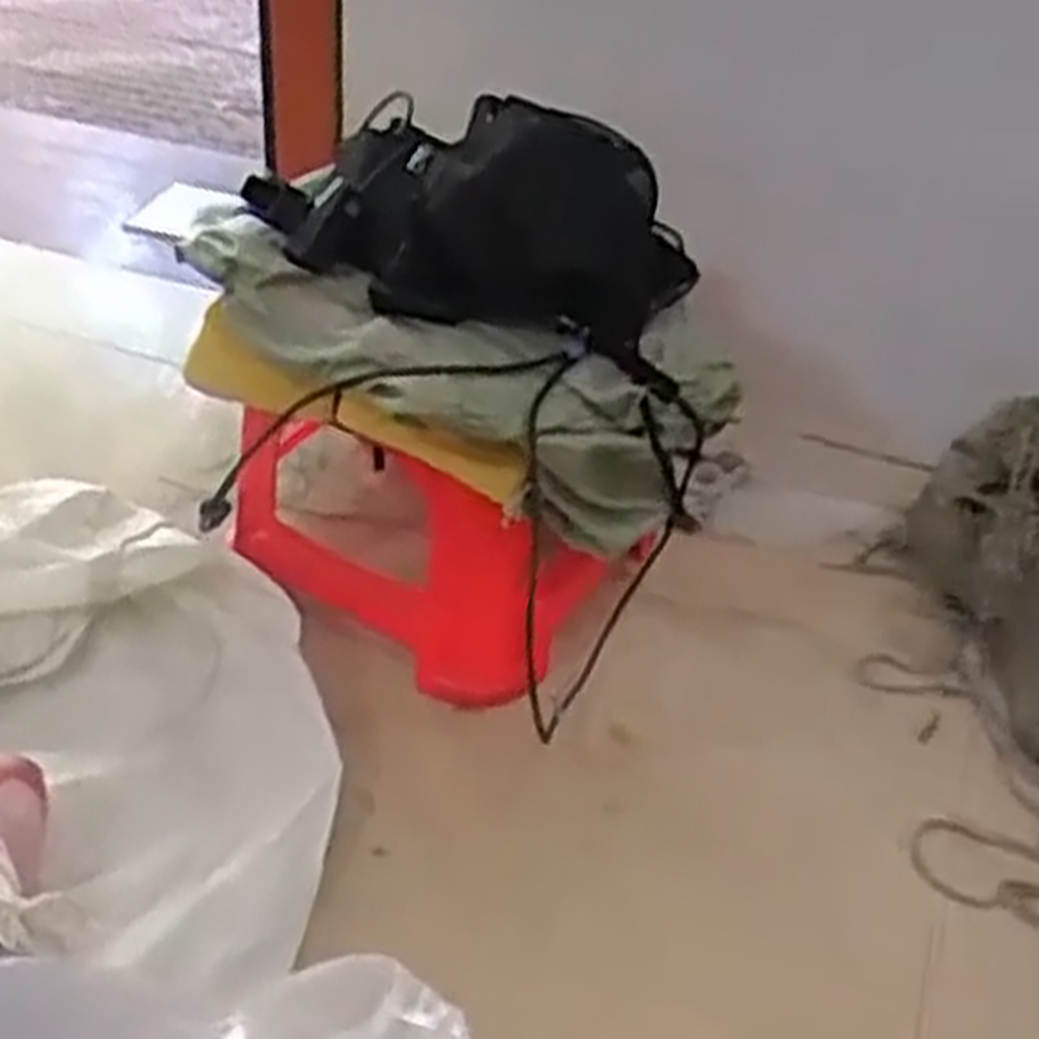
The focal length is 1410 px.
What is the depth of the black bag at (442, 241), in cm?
104.9
